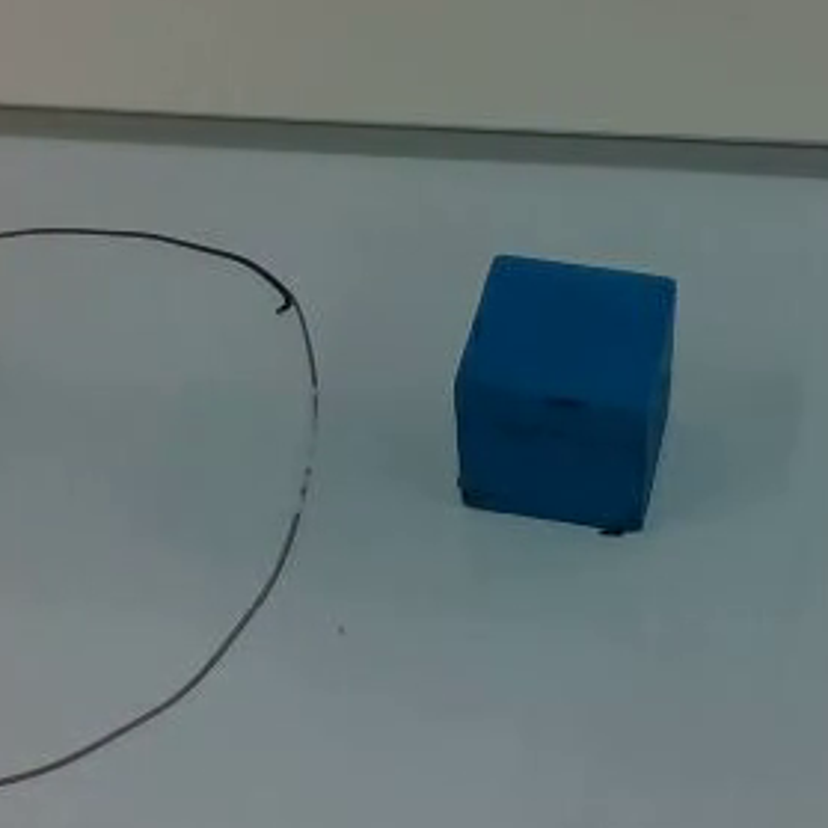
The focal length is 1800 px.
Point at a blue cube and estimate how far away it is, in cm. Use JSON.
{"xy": [559, 393], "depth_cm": 44.6}
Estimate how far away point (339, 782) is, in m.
0.43
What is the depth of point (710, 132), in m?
0.60
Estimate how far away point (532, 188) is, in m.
0.58
